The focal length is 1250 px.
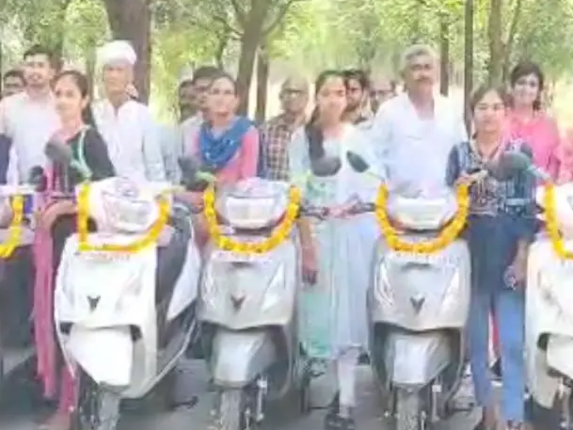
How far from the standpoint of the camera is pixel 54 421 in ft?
16.5

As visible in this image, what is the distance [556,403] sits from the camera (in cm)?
452

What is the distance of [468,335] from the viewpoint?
15.5 feet

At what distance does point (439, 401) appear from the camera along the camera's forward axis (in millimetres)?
4808

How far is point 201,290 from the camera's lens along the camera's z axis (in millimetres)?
4660

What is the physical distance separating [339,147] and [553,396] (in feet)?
4.23

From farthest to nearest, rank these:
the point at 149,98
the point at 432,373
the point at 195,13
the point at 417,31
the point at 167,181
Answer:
the point at 417,31, the point at 195,13, the point at 149,98, the point at 167,181, the point at 432,373

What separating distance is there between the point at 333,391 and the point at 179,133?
1449mm

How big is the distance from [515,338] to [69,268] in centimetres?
165

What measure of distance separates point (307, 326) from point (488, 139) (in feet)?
3.53

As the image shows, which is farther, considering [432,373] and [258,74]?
[258,74]

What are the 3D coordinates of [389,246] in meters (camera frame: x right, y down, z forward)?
(0.37, 0.11, 4.58)

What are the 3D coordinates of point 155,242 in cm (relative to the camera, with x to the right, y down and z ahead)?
(-48, 10, 453)

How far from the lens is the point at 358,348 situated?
503 cm

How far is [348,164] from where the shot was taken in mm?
4733

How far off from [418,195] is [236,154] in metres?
0.83

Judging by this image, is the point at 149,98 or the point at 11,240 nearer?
the point at 11,240

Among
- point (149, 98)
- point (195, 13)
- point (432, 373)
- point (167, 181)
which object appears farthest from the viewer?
point (195, 13)

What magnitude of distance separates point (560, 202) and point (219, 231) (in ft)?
4.02

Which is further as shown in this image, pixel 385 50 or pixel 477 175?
pixel 385 50

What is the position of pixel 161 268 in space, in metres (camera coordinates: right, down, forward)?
(-0.48, 0.21, 4.77)

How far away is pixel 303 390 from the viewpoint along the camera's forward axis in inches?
210

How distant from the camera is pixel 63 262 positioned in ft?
14.6
